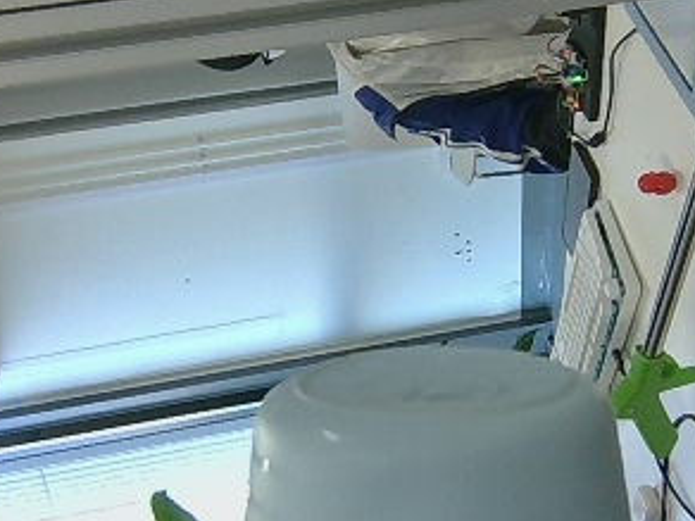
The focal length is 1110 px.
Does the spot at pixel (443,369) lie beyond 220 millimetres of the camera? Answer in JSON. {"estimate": false}
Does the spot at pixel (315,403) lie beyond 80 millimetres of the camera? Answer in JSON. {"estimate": true}
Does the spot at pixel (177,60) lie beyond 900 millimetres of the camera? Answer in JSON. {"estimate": false}
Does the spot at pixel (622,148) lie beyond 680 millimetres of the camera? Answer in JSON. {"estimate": true}
